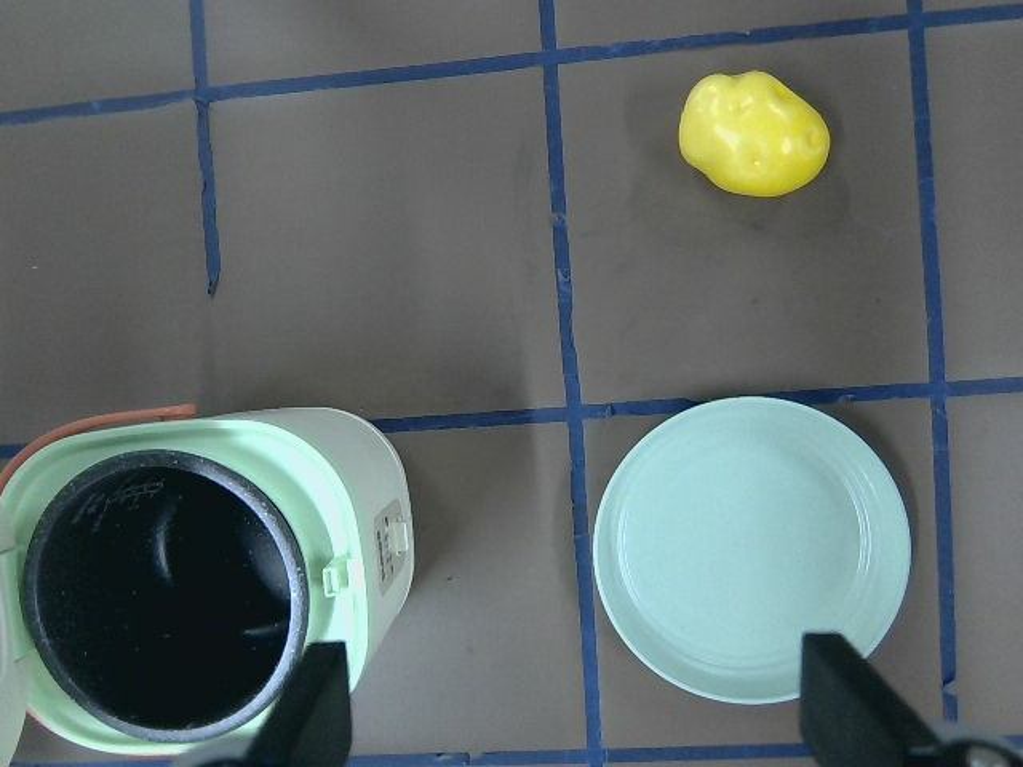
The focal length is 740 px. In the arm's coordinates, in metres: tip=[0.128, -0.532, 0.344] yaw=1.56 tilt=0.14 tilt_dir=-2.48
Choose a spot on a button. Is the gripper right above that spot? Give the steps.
Button: at (402, 536)
Where the gripper would land: (579, 474)
Gap right in the picture ≈ -0.105 m
Gap up in the picture ≈ -0.027 m
Picture right, in the arm's axes = (cos(yaw), sin(yaw)) = (cos(1.56), sin(1.56)) = (0.011, 1.000)
Picture up, in the arm's axes = (-sin(yaw), cos(yaw)) = (-1.000, 0.011)
Move = gap right · picture right + gap up · picture up = -0.105 · (0.011, 1.000) + (-0.027) · (-1.000, 0.011) = (0.026, -0.105) m
Target = tip + move = (0.128, -0.532) + (0.026, -0.105) = (0.154, -0.637) m
Distance to move = √(0.026² + (-0.105)²) = 0.108 m
Lined up (within 0.02 m)? 0.108 ≥ 0.02, so no
